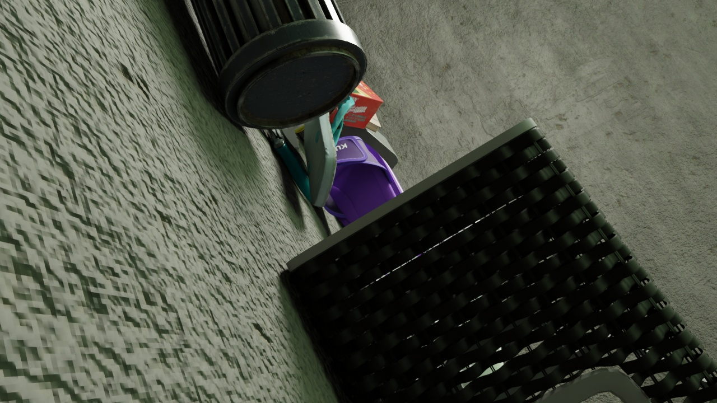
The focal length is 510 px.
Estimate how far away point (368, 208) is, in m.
0.65
